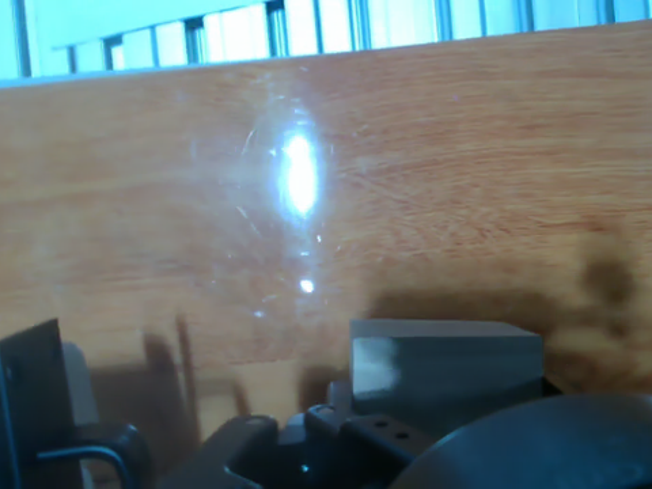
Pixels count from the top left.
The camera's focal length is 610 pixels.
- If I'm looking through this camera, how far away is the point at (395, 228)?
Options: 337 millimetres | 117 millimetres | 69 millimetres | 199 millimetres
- 337 millimetres
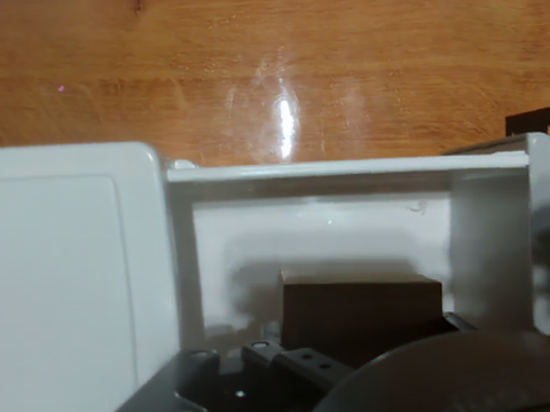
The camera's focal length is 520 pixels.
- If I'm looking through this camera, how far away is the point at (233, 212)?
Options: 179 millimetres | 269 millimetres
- 269 millimetres
